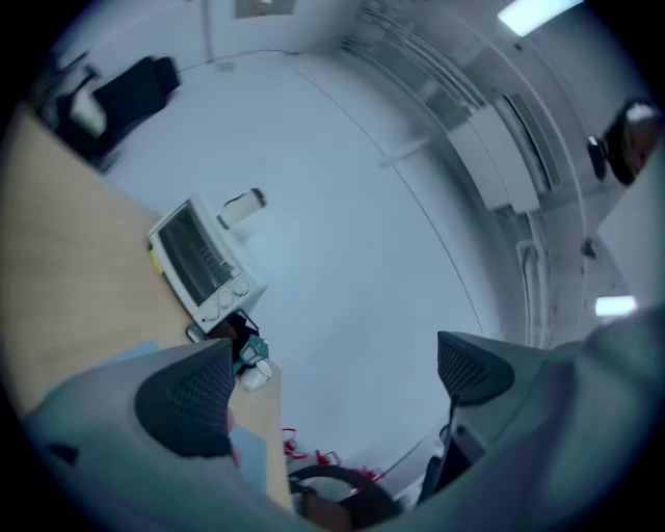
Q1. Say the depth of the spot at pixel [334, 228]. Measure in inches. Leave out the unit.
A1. 33.4

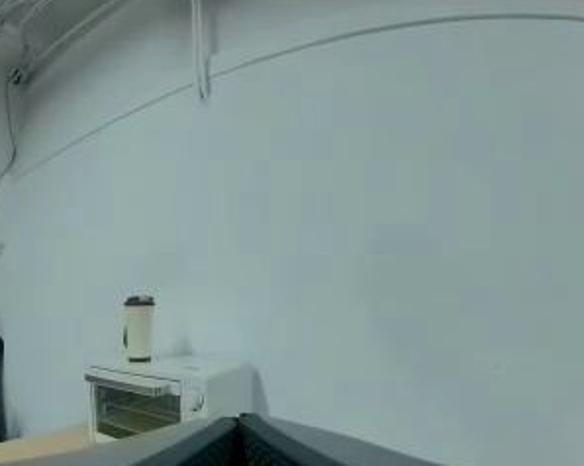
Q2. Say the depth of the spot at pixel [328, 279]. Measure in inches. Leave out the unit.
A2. 33.1

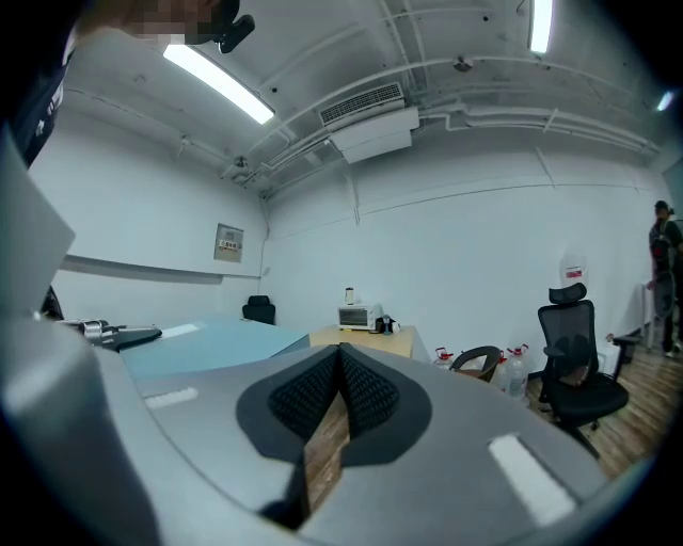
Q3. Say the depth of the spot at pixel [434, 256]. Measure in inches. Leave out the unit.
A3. 63.0

